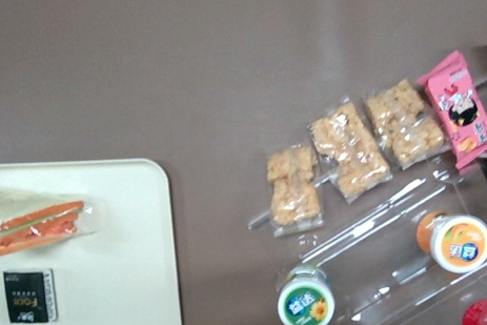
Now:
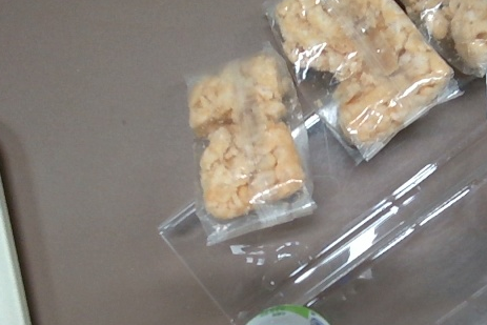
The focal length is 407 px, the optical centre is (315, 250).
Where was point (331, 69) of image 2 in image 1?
[336, 158]
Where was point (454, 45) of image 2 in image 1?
[394, 153]
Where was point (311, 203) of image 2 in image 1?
[322, 221]
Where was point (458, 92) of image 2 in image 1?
[391, 177]
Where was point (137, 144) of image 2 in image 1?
[237, 181]
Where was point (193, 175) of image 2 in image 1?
[263, 199]
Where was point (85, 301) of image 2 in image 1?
[203, 257]
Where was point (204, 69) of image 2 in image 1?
[274, 147]
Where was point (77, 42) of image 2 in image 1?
[212, 129]
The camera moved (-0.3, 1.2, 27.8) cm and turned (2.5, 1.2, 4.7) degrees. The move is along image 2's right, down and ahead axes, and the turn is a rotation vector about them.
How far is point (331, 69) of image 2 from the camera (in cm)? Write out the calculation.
In image 1: (336, 158)
Lens distortion: small
With the camera's turn undone = (336, 158) rotated by (-2.5, -1.2, -4.7) degrees = (321, 175)
Disparity in y = 175 − 69 = 106 px
Pixels from centre = 175 − 250 = -75 px
Depth = (focal length × move down − pixels from centre × move ahead) / disparity = (407 × 1.2 − (-75) × 27.8) / 106 = (488.4 − (-2085)) / 106 = 2573.4 / 106 = 24.3 cm
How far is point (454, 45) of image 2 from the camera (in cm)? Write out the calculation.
In image 1: (394, 153)
Lens distortion: small
With the camera's turn undone = (394, 153) rotated by (-2.5, -1.2, -4.7) degrees = (377, 166)
Disparity in y = 166 − 45 = 121 px
Pixels from centre = 166 − 250 = -84 px
Depth = (focal length × move down − pixels from centre × move ahead) / disparity = (407 × 1.2 − (-84) × 27.8) / 121 = (488.4 − (-2335.2)) / 121 = 2823.6 / 121 = 23.3 cm
